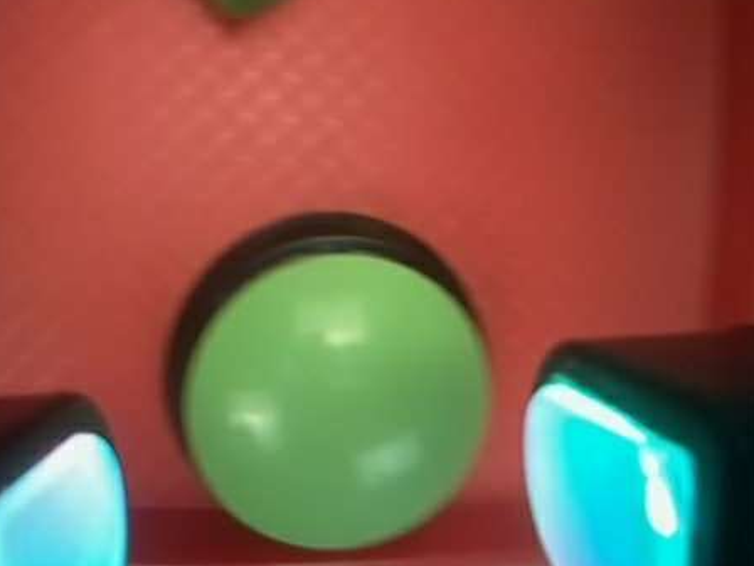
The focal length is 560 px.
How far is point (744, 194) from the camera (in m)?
0.171
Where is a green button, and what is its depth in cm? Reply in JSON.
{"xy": [330, 396], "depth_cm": 12.8}
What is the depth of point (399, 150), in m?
0.163
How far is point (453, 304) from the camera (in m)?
0.133
